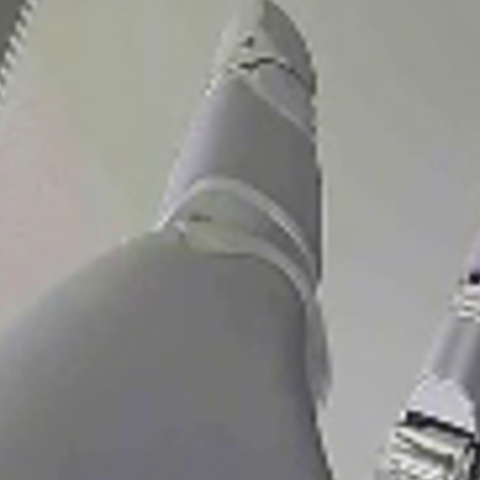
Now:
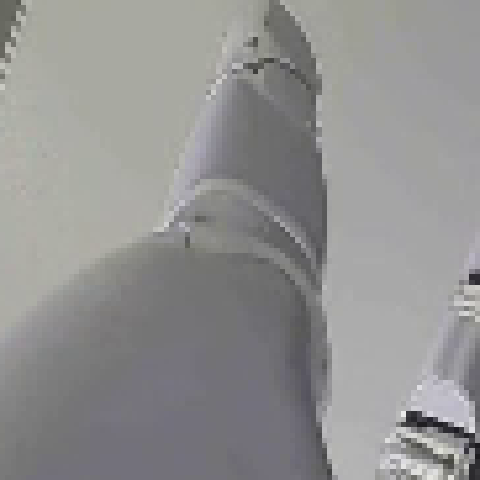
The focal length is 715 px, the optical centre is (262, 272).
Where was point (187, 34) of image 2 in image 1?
[189, 48]
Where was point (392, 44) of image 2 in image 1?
[391, 71]
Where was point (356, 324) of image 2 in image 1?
[345, 344]
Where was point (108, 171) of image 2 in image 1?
[106, 179]
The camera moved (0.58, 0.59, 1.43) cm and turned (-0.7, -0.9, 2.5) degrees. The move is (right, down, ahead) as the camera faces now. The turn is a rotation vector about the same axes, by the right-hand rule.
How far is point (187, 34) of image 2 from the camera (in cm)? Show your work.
In image 1: (189, 48)
Lens distortion: too large to triangulate
Depth ≈ 110.7 cm
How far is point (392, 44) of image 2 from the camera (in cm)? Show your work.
In image 1: (391, 71)
Lens distortion: too large to triangulate
Depth ≈ 100.0 cm
